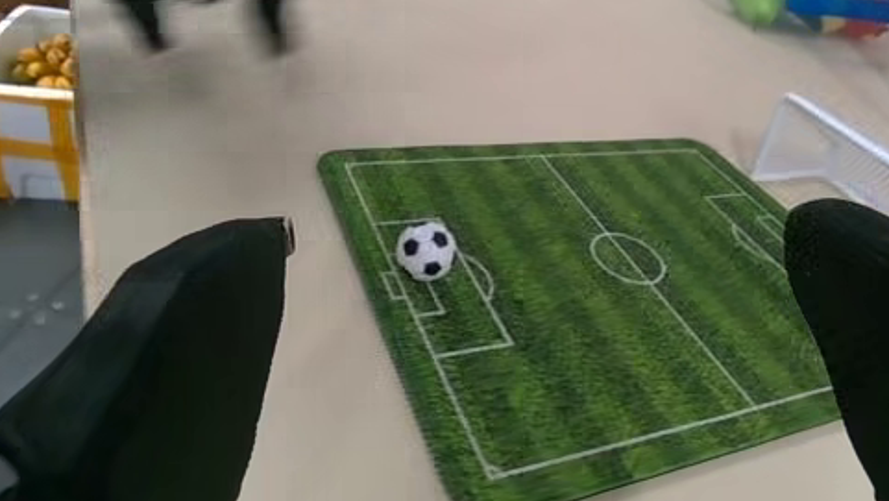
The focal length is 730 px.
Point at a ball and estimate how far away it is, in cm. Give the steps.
Position in the image: (426, 246)
Edge pixels: (396, 259), (455, 246)
Span in pixels = sqrt((455 - 396)^2 + (259 - 246)^2) = 60 px
Actual span: about 2.3 cm
Depth = focal length * actual span / span in pixels = 730 * 2.3 / 60 = 28.0 cm
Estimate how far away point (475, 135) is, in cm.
39.6
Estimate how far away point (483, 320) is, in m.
0.264
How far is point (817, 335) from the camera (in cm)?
9.4
